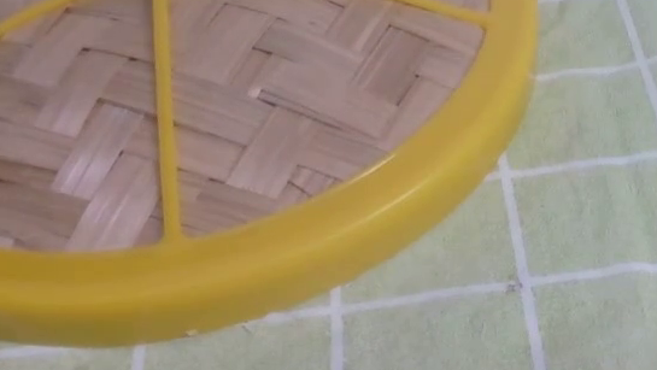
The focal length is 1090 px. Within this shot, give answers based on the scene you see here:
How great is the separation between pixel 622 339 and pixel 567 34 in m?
0.12

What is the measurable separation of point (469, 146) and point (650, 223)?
0.174 feet

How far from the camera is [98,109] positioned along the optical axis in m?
0.31

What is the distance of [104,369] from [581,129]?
0.479ft

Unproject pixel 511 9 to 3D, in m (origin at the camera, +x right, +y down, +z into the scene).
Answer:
(0.056, -0.054, 0.331)

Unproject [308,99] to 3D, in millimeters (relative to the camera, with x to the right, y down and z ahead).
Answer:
(-6, -24, 303)

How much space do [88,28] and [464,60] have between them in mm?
109

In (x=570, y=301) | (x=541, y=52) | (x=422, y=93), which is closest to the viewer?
(x=570, y=301)

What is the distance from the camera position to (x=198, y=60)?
0.31m

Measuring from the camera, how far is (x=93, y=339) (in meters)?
0.28

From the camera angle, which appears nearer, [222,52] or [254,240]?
[254,240]

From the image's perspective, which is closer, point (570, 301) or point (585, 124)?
point (570, 301)

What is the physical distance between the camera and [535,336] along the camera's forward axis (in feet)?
0.88

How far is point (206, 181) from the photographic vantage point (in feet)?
0.95

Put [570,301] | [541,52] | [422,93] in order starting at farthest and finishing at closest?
1. [541,52]
2. [422,93]
3. [570,301]

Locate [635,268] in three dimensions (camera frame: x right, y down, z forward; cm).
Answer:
(7.9, 2.2, 27.6)

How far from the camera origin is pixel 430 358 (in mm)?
268

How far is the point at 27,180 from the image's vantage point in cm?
30.0

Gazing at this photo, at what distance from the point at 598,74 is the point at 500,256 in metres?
0.08

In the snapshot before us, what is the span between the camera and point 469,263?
287 millimetres

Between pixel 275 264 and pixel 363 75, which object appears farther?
pixel 363 75

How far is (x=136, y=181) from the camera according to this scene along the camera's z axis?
0.29m

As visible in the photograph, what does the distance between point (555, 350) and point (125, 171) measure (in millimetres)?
120
